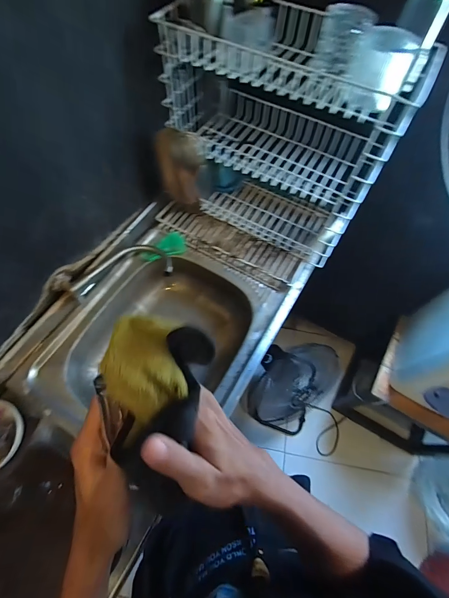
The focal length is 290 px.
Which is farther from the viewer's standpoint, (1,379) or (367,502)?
(367,502)

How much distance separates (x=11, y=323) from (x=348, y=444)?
4.556 ft

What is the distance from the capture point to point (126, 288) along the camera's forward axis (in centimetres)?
84.4

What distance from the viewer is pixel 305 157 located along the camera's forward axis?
0.745 meters

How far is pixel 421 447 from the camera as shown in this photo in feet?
4.251

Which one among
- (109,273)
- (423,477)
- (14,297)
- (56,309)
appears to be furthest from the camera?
(423,477)

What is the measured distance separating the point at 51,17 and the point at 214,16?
279 millimetres

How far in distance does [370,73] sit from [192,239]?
0.538 metres

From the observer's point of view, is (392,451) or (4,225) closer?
(4,225)

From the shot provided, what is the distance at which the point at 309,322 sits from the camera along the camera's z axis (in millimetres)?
1551

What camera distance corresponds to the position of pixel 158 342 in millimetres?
225

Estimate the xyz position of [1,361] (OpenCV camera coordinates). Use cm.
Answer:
(-49.4, 13.9, 64.5)

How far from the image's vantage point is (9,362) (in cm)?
65.4

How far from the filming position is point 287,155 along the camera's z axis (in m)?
0.747

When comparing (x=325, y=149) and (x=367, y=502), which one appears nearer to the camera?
(x=325, y=149)

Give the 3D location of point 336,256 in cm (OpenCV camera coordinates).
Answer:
(52.2, -19.9, 135.6)

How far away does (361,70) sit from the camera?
508mm

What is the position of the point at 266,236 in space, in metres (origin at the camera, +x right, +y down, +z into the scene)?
(0.123, -0.183, 0.856)

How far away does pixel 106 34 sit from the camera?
1.655 feet

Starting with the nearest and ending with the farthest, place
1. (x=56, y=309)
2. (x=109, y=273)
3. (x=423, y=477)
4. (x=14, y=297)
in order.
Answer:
(x=14, y=297)
(x=56, y=309)
(x=109, y=273)
(x=423, y=477)

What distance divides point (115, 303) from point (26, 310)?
213 mm

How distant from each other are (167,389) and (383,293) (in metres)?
1.181

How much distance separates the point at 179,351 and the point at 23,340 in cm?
61.2
